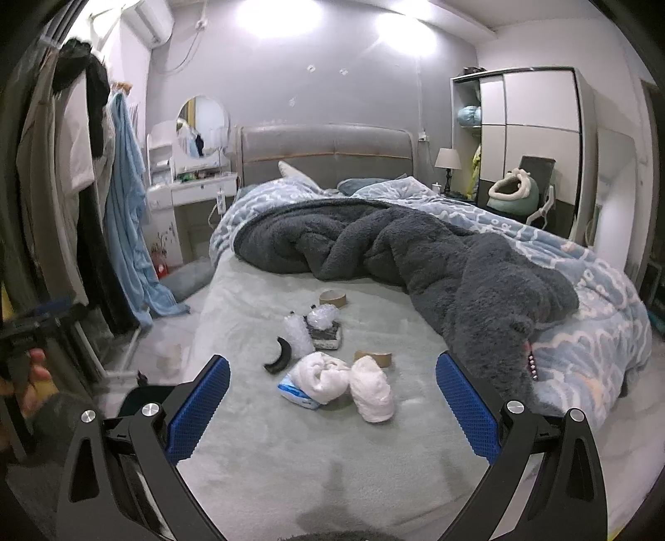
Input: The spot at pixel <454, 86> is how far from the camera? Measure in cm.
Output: I'd estimate 196.0 centimeters.
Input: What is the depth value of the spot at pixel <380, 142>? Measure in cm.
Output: Close to 195.0 centimeters.
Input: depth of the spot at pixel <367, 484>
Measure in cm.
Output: Its depth is about 18.6 centimeters.
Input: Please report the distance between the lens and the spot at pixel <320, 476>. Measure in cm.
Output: Around 19.6 centimeters.
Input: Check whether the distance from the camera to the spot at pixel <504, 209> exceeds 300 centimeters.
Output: no
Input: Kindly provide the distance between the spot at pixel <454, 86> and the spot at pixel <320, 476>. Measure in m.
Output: That's roughly 3.216 meters.
